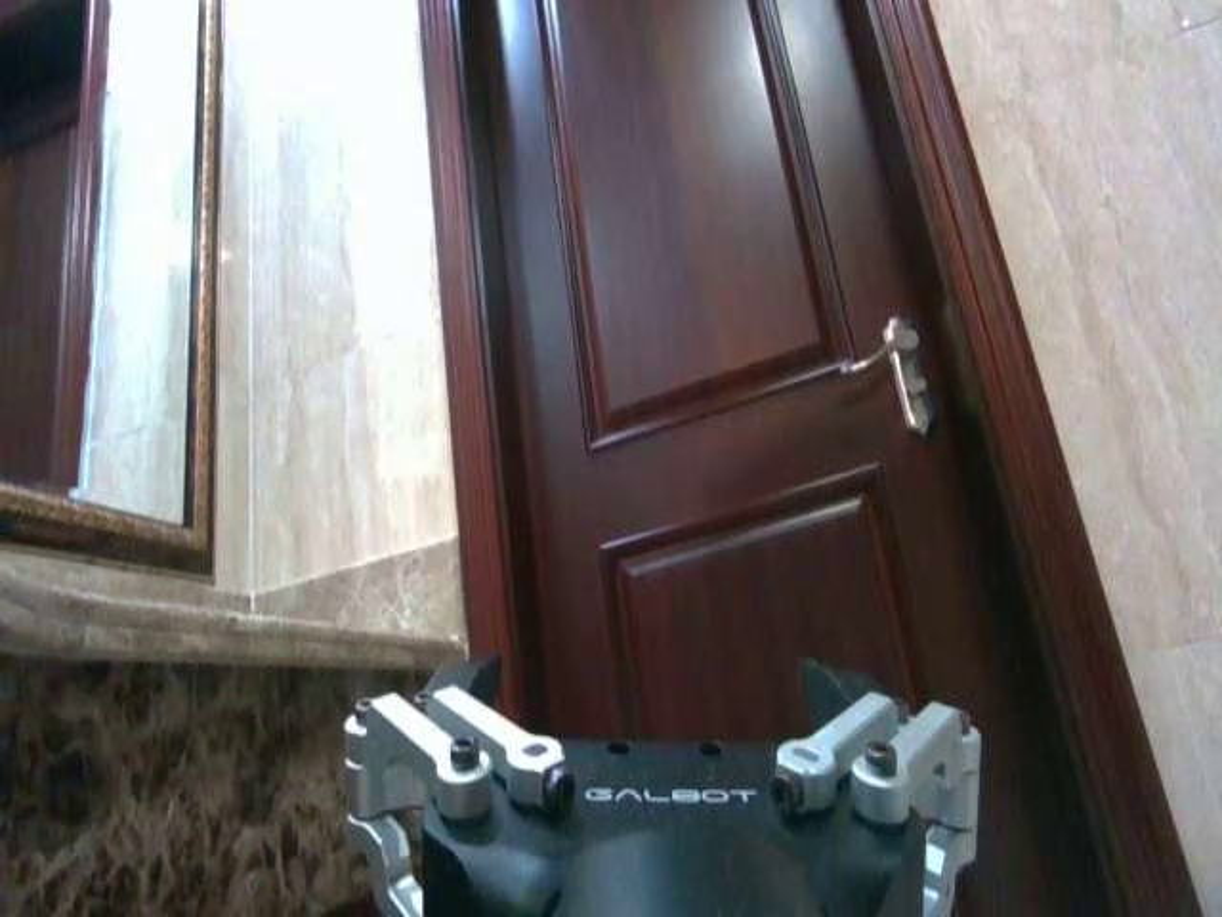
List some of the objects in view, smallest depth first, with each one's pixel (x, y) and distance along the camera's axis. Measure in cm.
1. silver door handle: [900, 346], 96.3 cm
2. dark red wooden door: [697, 228], 110.9 cm
3. dark red wooden door: [39, 419], 132.9 cm
4. gold framed mirror: [109, 109], 134.5 cm

